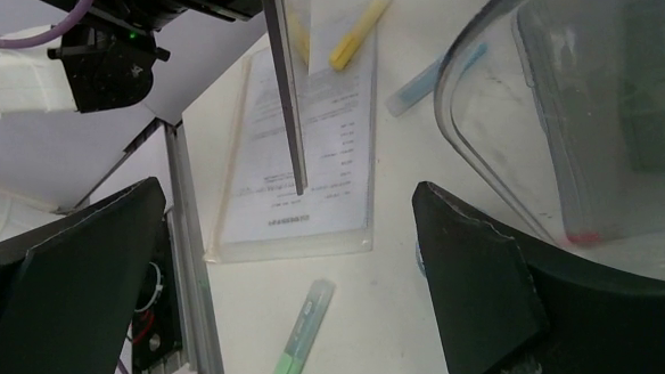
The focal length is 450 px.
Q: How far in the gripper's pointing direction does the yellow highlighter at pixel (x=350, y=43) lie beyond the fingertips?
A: About 0.369 meters, forward only.
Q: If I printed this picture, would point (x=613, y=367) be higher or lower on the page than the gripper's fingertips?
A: In the picture, point (x=613, y=367) appears lower than the gripper's fingertips.
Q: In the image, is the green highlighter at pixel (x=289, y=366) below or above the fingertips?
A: The green highlighter at pixel (x=289, y=366) appears below the fingertips in the image.
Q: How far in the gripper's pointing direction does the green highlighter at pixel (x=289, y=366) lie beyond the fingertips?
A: About 0.019 meters, forward only.
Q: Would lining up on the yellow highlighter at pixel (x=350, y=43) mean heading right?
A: yes
